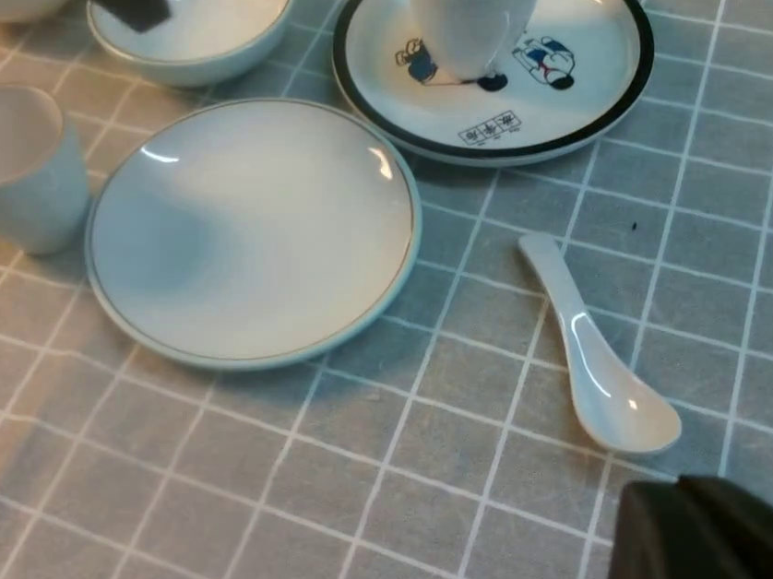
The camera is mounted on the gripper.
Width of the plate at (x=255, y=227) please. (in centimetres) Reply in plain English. The true width of the plate at (x=255, y=227) is 18.0 centimetres.
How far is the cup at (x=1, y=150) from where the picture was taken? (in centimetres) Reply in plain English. The cup at (x=1, y=150) is at a depth of 42.9 centimetres.
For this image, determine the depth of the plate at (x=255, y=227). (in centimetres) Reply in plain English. From where the picture was taken, the plate at (x=255, y=227) is about 46.5 centimetres away.
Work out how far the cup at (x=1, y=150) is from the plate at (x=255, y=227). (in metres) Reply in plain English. The distance separating the cup at (x=1, y=150) and the plate at (x=255, y=227) is roughly 0.134 metres.
